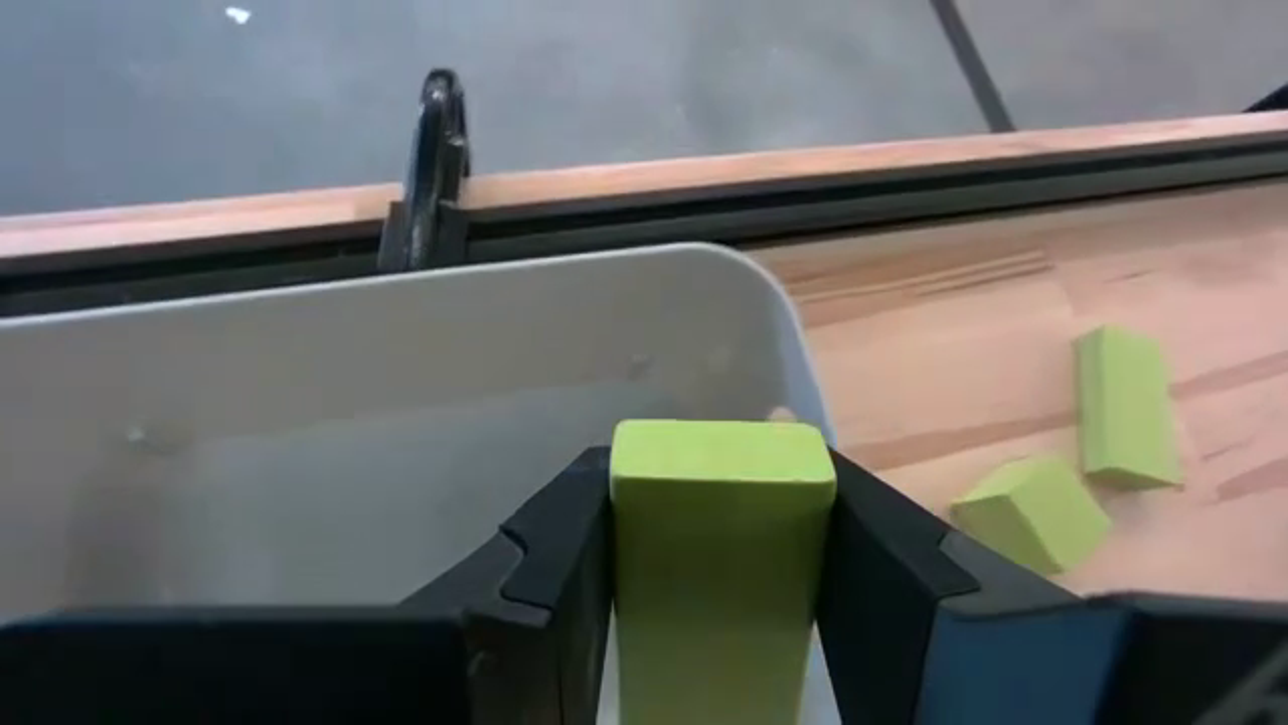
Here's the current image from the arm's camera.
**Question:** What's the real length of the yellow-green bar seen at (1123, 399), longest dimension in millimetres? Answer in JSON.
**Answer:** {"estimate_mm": 64}

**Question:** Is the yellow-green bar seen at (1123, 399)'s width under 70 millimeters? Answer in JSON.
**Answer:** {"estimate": true}

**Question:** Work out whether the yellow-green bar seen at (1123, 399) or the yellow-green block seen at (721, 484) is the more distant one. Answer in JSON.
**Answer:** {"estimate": "yellow-green bar"}

